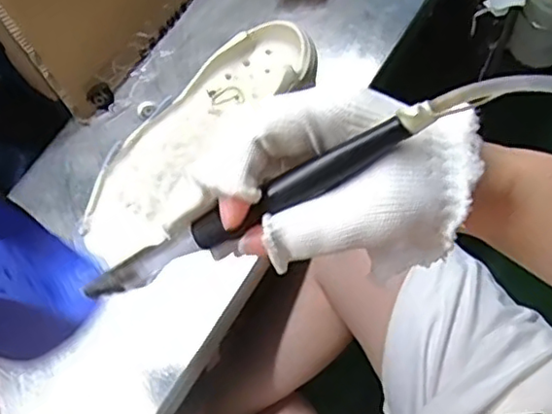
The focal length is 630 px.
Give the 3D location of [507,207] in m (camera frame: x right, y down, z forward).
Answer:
(0.099, 0.000, 0.273)

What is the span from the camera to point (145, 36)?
24.45 inches

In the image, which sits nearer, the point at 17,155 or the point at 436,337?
the point at 436,337

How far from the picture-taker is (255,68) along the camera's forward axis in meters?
0.603

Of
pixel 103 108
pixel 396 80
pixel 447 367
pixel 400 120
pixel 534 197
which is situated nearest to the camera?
pixel 400 120

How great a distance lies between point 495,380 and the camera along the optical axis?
1.629ft

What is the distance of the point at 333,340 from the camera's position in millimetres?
640

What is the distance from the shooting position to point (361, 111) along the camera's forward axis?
10.31 inches

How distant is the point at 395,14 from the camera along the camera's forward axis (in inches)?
25.27

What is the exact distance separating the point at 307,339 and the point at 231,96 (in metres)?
0.256

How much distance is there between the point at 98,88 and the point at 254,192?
1.309ft

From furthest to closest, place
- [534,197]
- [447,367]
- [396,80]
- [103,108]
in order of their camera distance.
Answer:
1. [396,80]
2. [103,108]
3. [447,367]
4. [534,197]

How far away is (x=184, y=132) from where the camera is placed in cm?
58.5

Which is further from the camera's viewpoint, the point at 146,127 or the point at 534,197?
the point at 146,127

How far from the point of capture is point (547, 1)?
2.328ft

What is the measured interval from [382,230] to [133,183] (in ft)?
1.176

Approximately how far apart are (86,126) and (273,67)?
19.4 cm

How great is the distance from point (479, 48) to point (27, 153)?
535mm

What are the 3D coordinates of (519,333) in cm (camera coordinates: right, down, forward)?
(20.4, 10.6, 53.6)

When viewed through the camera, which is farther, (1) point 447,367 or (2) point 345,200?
(1) point 447,367

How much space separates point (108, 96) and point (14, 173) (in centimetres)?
12.7

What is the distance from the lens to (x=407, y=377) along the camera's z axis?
57.0 centimetres

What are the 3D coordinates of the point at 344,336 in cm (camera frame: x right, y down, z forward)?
(6.8, 13.0, 63.5)
